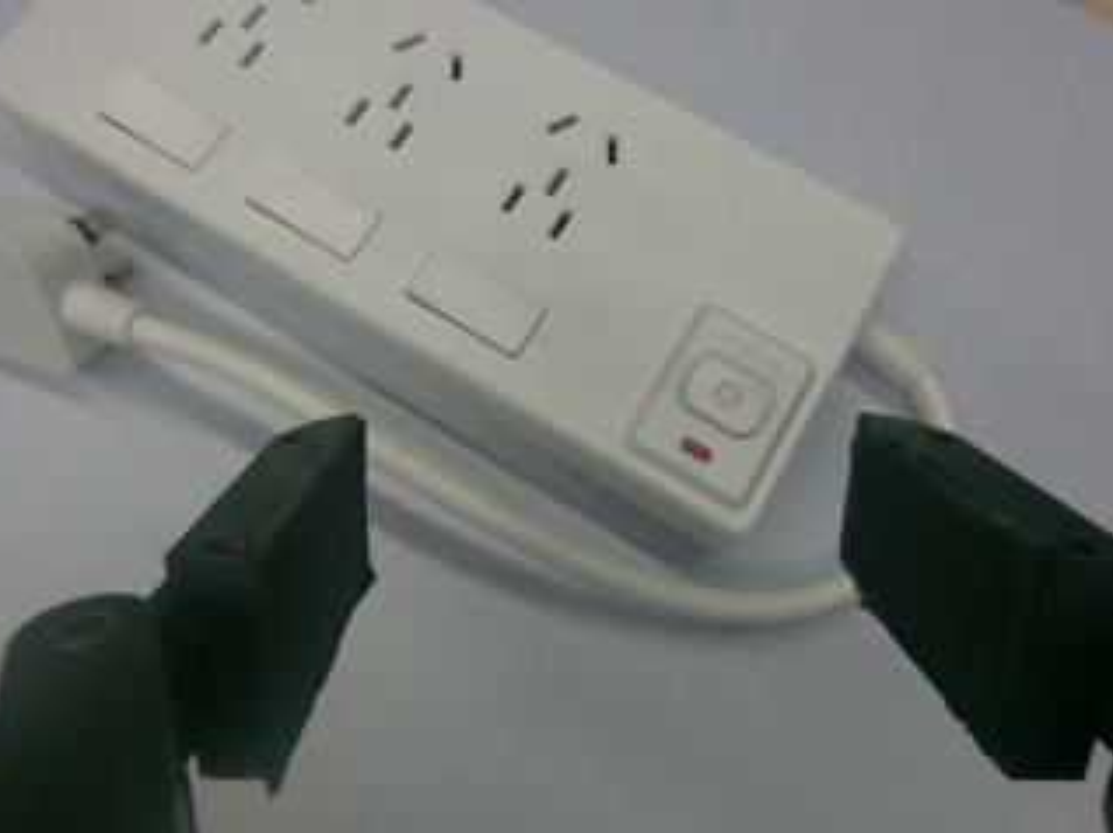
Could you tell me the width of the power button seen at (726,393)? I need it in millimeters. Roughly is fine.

18

